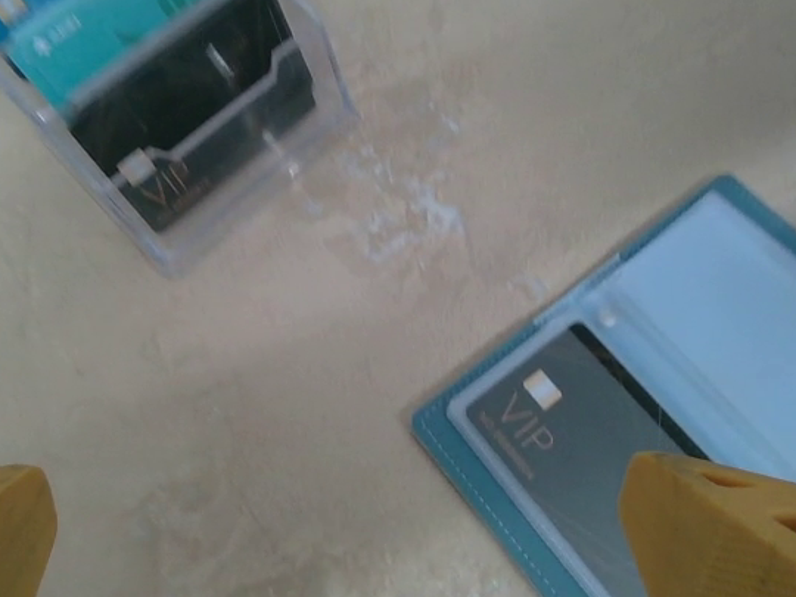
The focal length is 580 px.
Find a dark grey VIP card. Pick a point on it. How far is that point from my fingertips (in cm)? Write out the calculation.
Where the fingertips would meet: at (330, 484), depth ≈ 9.4 cm
Dark grey VIP card: at (565, 419), depth ≈ 19.1 cm
Forward = object depth - fingertip depth = 19.1 - 9.4 = 9.7 cm
Right of the fingertips ≈ 7.9 cm
Down from the fingertips ≈ 1.4 cm
Straight-line distance = sqrt(forward^2 + right^2 + down^2) = sqrt(9.7^2 + 7.9^2 + 1.4^2) = 12.6 cm
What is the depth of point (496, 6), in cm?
26.7
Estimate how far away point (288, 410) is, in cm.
20.6
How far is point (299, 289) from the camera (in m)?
0.223
